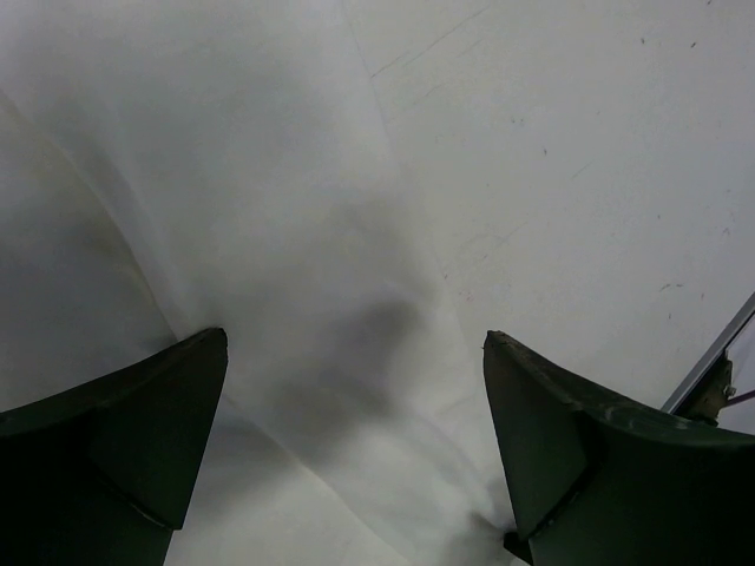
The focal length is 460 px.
lateral correction for the flat white t-shirt @ (236, 177) = Left.
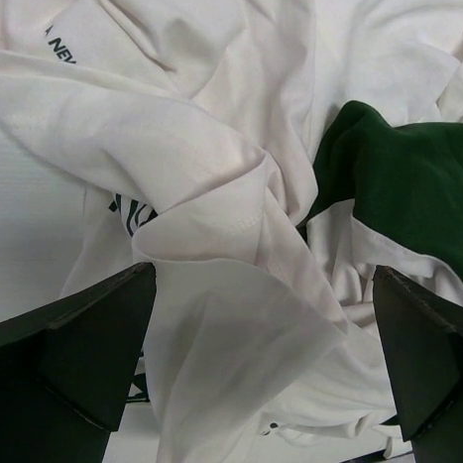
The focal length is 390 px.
lateral correction for the green shirt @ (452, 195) = Right.
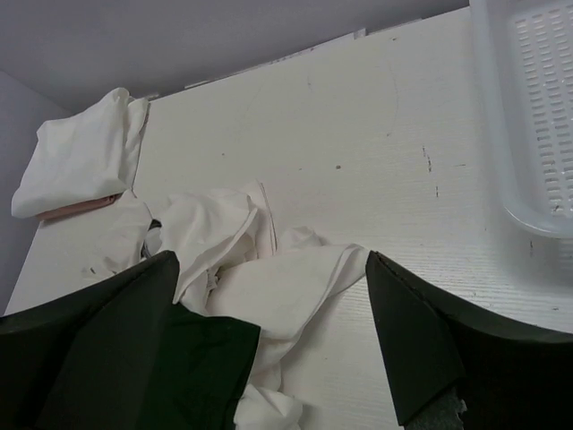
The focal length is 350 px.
lateral correction for the green shirt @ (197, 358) = Left.
